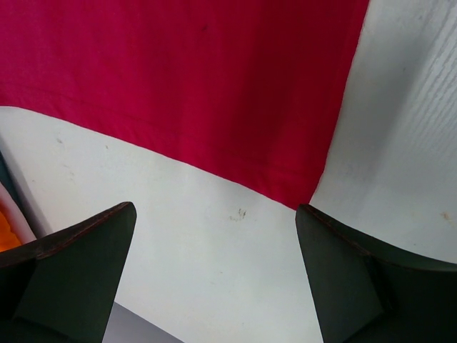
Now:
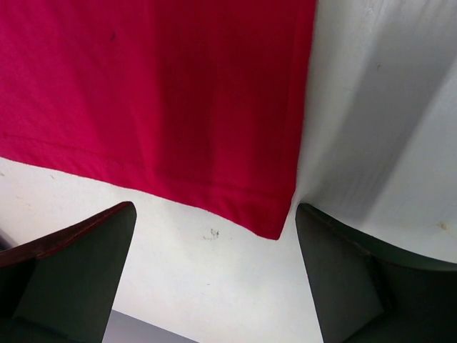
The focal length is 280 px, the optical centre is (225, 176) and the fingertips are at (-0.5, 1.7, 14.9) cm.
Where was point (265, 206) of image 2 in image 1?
[296, 183]
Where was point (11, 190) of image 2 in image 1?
[63, 158]
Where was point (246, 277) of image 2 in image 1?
[261, 265]
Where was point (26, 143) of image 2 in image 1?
[97, 111]
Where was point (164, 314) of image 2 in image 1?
[169, 308]
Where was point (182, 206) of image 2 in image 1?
[218, 182]
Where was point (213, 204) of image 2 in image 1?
[249, 179]
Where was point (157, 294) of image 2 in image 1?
[169, 282]
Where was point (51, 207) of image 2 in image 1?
[93, 178]
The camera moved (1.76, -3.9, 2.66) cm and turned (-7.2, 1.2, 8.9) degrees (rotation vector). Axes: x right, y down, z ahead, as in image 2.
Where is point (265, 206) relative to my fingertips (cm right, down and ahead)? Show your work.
Same point in image 1: (296, 183)
Lens distortion: small
Corrected for the turn = (296, 183) rotated by (7.2, -1.2, -8.9) degrees = (288, 137)
Disparity in y = 137 - 206 = -69 px
Pixels from centre = 137 - 176 = -39 px
Depth = (focal length · move down - pixels from centre · move ahead) / disparity = (280 · (-3.9) - (-39) · 2.66) / (-69) = (-1092 - (-103.74)) / (-69) = -988.26 / (-69) = 14.3 cm
Right of the camera = (x - centre x) · depth / focal length = (265 - 225) · 14.3 / 280 = 2.0 cm
Down from the camera = (y - centre y) · depth / focal length = (206 - 176) · 14.3 / 280 = 1.5 cm
Offset = (right, down, depth) - fingertips = (2.0, 1.5, 14.3) - (-0.5, 1.7, 14.9) = (2.5, -0.2, -0.6) cm
Between the fingers? maybe
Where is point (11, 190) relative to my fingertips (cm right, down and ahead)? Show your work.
Same point in image 1: (63, 158)
Lens distortion: small
Corrected for the turn = (63, 158) rotated by (7.2, -1.2, -8.9) degrees = (50, 148)
Disparity in y = 148 - 190 = -42 px
Pixels from centre = 148 - 176 = -28 px
Depth = (focal length · move down - pixels from centre · move ahead) / disparity = (280 · (-3.9) - (-28) · 2.66) / (-42) = (-1092 - (-74.48)) / (-42) = -1017.52 / (-42) = 24.2 cm
Right of the camera ≈ -18.7 cm
Down from the camera ≈ 1.3 cm
Offset = (right, down, depth) - fingertips = (-18.7, 1.3, 24.2) - (-0.5, 1.7, 14.9) = (-18.2, -0.4, 9.3) cm
Between the fingers? no
